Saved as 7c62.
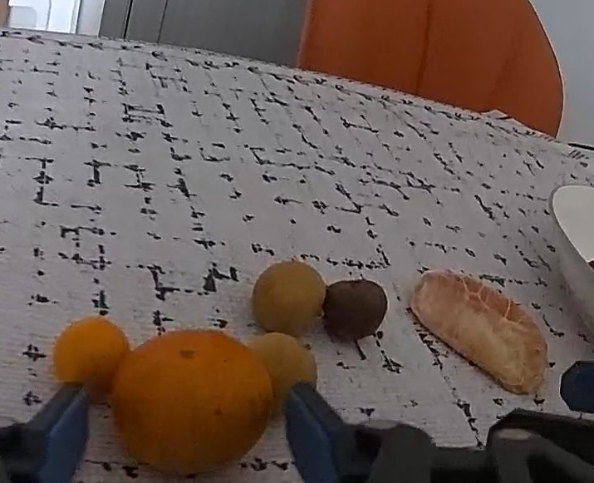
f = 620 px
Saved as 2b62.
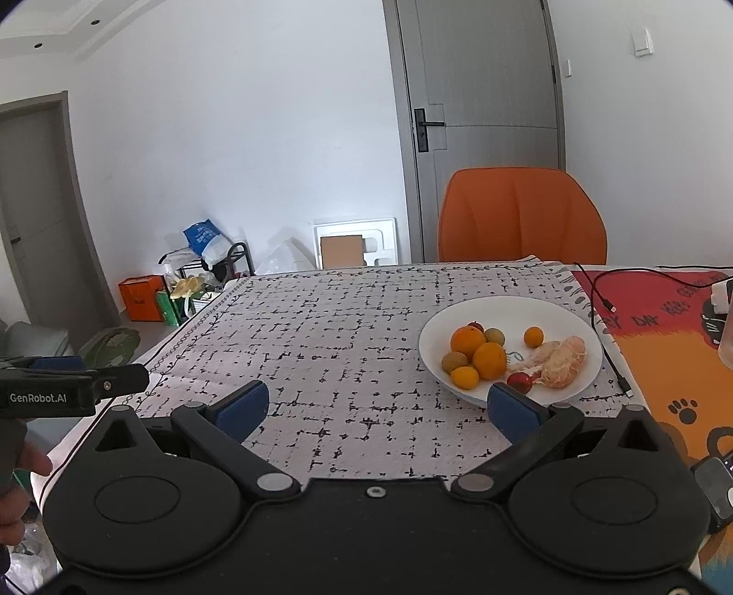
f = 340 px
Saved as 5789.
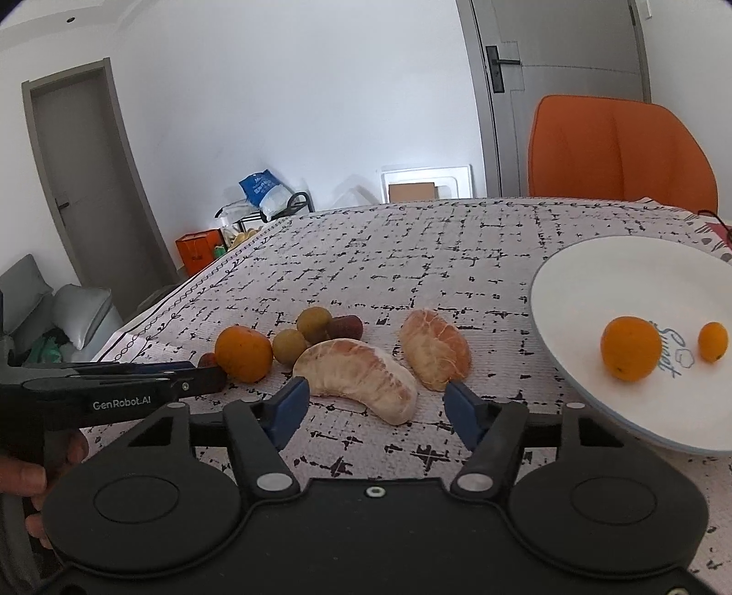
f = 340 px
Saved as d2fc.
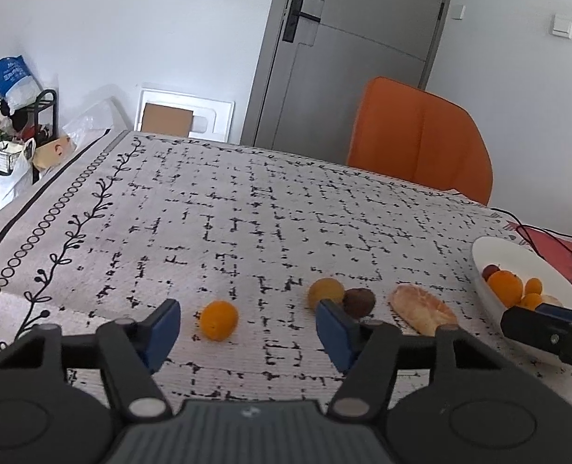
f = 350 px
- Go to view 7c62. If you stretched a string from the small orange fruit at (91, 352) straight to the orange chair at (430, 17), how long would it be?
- Straight line: 799mm.
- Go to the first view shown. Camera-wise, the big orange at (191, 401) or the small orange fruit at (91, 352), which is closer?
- The big orange is nearer.
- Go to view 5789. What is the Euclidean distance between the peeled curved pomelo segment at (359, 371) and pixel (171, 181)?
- approx 2695mm
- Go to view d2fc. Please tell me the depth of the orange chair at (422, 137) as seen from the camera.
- I'd say 832mm.
